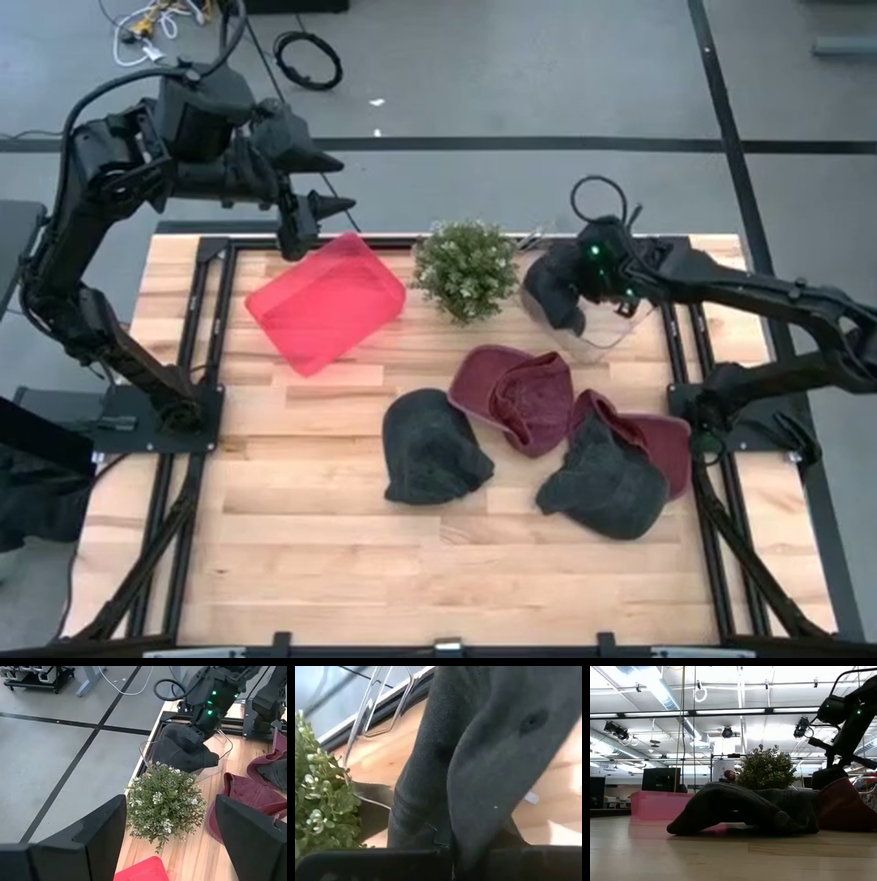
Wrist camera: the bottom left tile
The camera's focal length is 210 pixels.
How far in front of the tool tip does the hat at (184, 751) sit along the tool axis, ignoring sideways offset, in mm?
422 mm.
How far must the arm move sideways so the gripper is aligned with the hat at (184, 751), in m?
About 0.070 m right.
